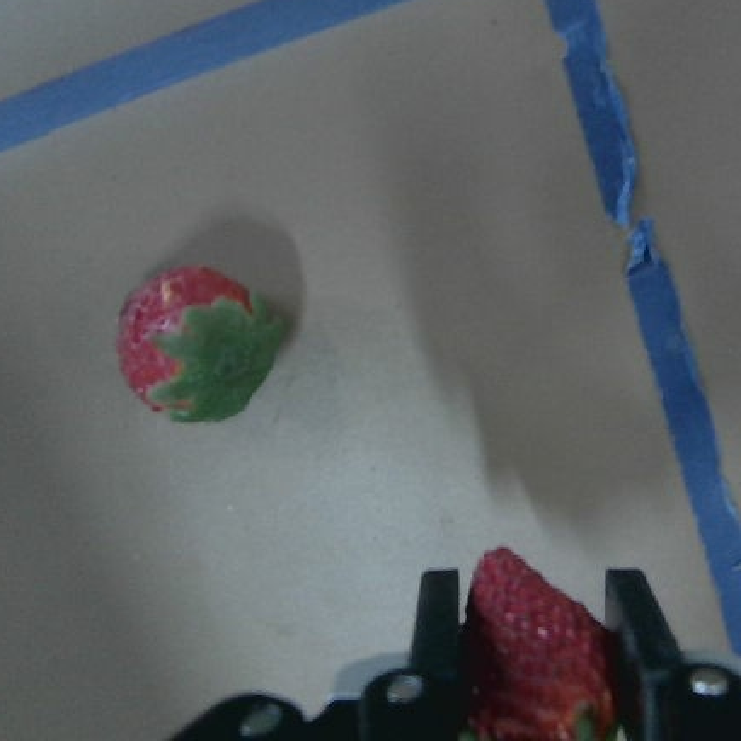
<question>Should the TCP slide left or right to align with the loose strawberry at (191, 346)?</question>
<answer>Left.</answer>
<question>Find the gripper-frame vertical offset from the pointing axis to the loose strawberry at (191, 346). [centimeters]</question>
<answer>Up 5.6 cm.</answer>
